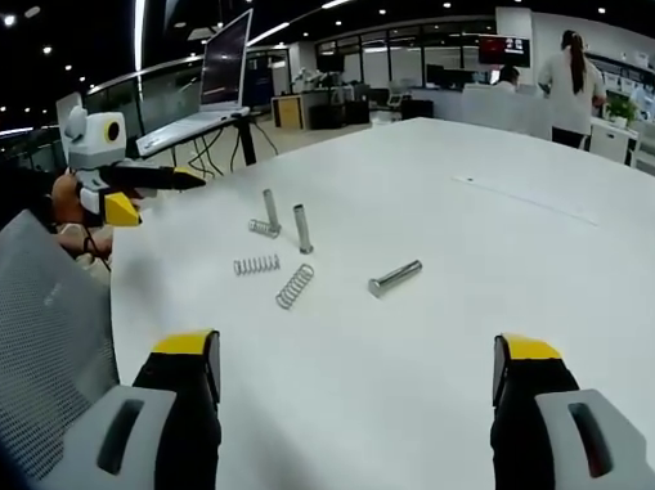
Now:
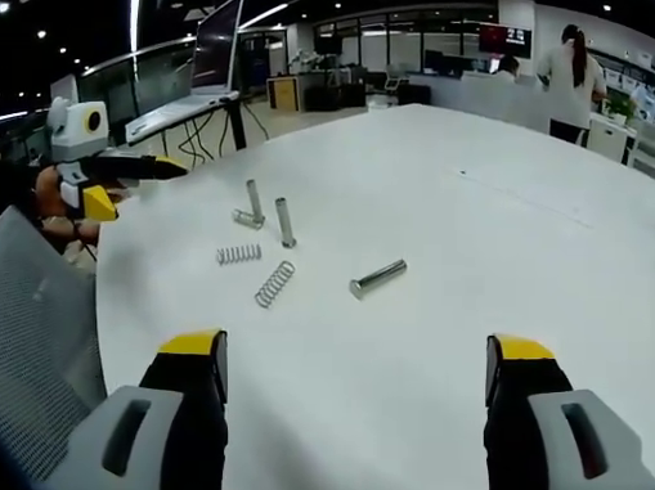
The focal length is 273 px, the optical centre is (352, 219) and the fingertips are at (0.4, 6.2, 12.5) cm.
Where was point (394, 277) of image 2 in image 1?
[410, 277]
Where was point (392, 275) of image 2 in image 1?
[408, 275]
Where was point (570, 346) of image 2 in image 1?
[578, 342]
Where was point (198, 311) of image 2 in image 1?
[218, 317]
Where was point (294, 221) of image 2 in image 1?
[310, 228]
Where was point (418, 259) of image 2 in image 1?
[431, 260]
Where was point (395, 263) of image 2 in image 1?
[410, 263]
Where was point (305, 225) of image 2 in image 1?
[320, 233]
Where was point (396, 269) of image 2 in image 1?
[412, 269]
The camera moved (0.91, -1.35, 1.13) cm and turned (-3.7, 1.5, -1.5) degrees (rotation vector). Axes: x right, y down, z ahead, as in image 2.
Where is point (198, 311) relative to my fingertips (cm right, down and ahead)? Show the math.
Match in image 1: (218, 317)
Lens distortion: too large to triangulate
Depth ≈ 22.3 cm
Right of the camera ≈ -14.8 cm
Down from the camera ≈ 8.9 cm
Offset = (right, down, depth) − fingertips = (-14.8, 8.9, 22.3) − (0.4, 6.2, 12.5) = (-15.2, 2.7, 9.8) cm
Between the fingers? no
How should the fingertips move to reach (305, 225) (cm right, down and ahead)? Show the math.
Match in image 1: (320, 233)
Lens distortion: small
Without the rotation = (320, 233) rotated by (3.7, -1.5, 1.5) degrees = (313, 214)
Parallax in y = 214 − 225 = -11 px
Pixels from centre = 214 − 219 = -5 px
Depth = (focal length × move down − pixels from centre × move ahead) ÷ parallax = (273 × (-1.35) − (-5) × 1.13) ÷ (-11) = (-368.55 − (-5.65)) ÷ (-11) = -362.9 ÷ (-11) = 33.0 cm
Right of the camera = (x − centre x) × depth ÷ focal length = (305 − 352) × 33.0 ÷ 273 = -5.7 cm
Down from the camera = (y − centre y) × depth ÷ focal length = (225 − 219) × 33.0 ÷ 273 = 0.7 cm
Offset = (right, down, depth) − fingertips = (-5.7, 0.7, 33.0) − (0.4, 6.2, 12.5) = (-6.1, -5.5, 20.5) cm
Between the fingers? no
